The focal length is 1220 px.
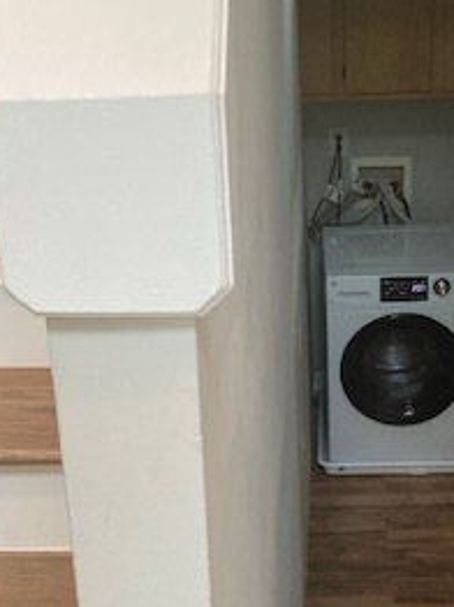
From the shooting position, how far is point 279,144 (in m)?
2.12

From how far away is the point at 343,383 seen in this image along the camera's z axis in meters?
4.84

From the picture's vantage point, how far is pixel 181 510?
3.36ft

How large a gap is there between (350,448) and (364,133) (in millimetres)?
1342

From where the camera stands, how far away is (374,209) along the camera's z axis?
5311mm

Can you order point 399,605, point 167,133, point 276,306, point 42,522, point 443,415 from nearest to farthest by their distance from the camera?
point 167,133 < point 42,522 < point 276,306 < point 399,605 < point 443,415

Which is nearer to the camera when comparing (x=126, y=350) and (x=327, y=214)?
(x=126, y=350)

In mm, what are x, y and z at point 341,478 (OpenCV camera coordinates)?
(466, 711, 4902)

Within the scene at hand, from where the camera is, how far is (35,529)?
5.31 ft

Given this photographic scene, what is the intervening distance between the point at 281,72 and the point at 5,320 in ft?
2.79

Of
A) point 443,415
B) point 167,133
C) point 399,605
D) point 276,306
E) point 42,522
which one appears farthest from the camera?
point 443,415

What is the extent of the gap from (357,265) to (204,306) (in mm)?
3855

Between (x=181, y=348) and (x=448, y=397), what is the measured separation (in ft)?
12.9

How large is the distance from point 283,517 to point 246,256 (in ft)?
3.00

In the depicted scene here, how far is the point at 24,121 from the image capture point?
2.94 ft

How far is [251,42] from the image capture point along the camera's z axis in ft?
4.79

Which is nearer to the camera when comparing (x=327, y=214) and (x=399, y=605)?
(x=399, y=605)

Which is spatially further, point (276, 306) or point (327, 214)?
point (327, 214)

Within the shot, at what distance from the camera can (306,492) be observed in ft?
14.0

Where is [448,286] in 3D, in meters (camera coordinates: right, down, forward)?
(0.85, -0.07, 4.65)

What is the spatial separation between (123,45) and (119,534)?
0.40m

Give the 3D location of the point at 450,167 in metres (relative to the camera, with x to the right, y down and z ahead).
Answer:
(0.96, -0.58, 5.23)

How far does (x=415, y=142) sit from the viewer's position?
205 inches
